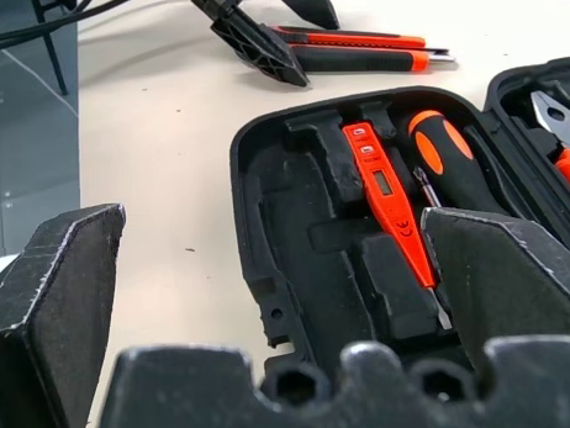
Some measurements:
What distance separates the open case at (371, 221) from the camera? Roughly 10.1 inches
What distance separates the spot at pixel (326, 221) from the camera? Roughly 10.1 inches
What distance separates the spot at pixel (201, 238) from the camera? Roughly 10.2 inches
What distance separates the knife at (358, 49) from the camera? Roughly 13.4 inches
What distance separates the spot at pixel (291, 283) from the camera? Roughly 9.1 inches
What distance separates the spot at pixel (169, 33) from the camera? Roughly 14.9 inches
